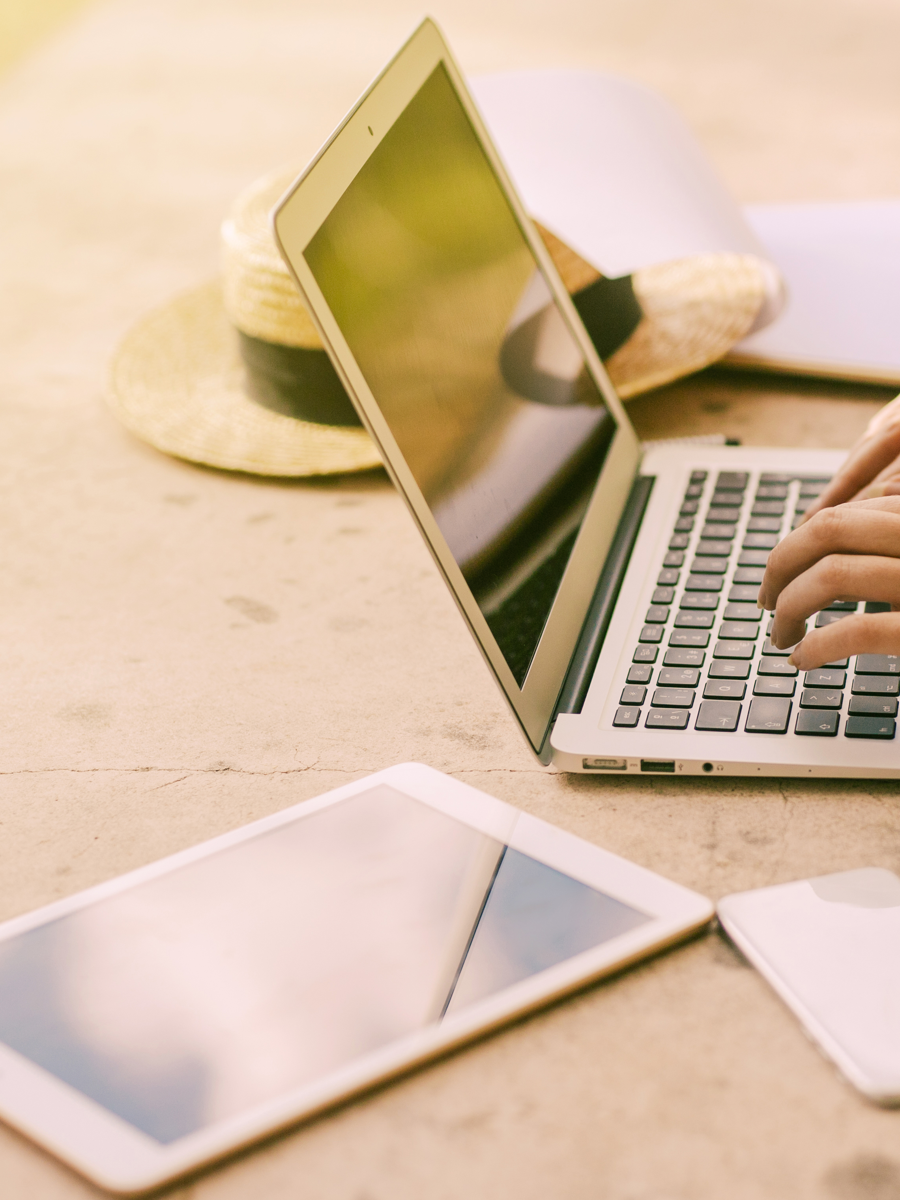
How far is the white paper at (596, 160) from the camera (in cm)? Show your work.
Edge pixels: (466, 80), (763, 252)
Real size ≈ 29.7 cm
Size in pixels = √((763 − 466)² + (252 − 80)²) = 343 px
Focal length ≈ 1520 px
Distance = focal length × real size ÷ size in pixels = 1520 × 29.7 ÷ 343 = 131.6 cm
